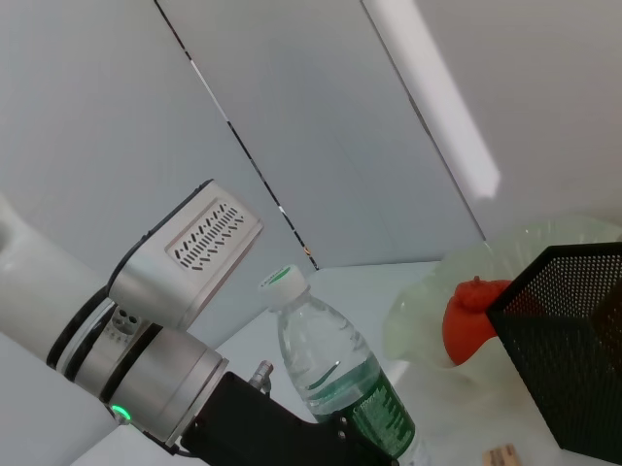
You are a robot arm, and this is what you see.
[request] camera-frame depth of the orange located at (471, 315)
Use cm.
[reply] Approximately 48.4 centimeters.
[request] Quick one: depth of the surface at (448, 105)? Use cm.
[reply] Approximately 61.8 centimeters.
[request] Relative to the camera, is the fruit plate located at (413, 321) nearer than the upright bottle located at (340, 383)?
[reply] Nope.
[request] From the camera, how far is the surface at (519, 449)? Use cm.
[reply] Approximately 39.6 centimeters.
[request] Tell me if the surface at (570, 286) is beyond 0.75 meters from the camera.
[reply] Nope.
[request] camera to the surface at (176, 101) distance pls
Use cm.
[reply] Approximately 93.3 centimeters.
